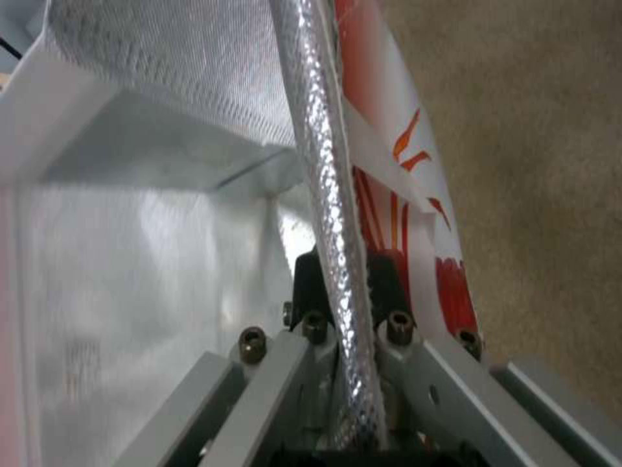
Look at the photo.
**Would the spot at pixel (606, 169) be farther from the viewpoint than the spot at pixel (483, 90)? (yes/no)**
no

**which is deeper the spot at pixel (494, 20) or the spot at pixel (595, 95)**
the spot at pixel (494, 20)

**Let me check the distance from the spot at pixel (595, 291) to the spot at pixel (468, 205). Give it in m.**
0.198 m

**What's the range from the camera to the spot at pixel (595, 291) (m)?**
0.463 m

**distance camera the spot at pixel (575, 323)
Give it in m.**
0.456 m

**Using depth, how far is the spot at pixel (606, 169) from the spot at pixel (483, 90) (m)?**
0.227 m

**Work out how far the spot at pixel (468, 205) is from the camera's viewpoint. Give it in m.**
0.562 m

